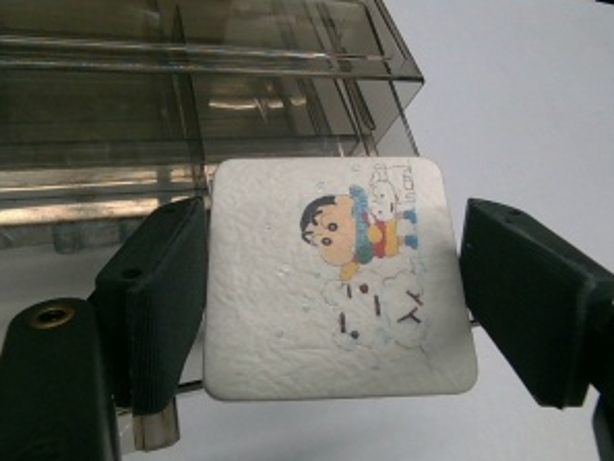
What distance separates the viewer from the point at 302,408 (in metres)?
0.199

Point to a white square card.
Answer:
(282, 329)

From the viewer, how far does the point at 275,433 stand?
0.191m

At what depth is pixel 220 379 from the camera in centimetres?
8.7

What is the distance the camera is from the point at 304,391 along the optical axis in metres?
0.087

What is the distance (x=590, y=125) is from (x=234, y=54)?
36.1 cm

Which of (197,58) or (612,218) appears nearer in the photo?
(197,58)

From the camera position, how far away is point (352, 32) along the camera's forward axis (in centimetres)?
18.3

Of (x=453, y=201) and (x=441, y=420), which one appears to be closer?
(x=441, y=420)

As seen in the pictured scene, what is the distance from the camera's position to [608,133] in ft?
1.272

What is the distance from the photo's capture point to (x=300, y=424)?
196 mm

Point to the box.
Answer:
(125, 104)

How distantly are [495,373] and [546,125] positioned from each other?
0.732 ft

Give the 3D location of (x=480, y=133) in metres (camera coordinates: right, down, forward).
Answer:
(0.127, -0.071, 0.329)

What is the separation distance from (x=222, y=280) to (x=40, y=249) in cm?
13.8

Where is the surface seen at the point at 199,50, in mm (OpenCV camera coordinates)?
(-34, -56, 139)

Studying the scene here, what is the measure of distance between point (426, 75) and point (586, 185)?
0.149 metres

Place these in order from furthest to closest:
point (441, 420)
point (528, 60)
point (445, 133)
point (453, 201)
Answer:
point (528, 60) → point (445, 133) → point (453, 201) → point (441, 420)

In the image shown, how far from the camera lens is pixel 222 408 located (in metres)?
0.189
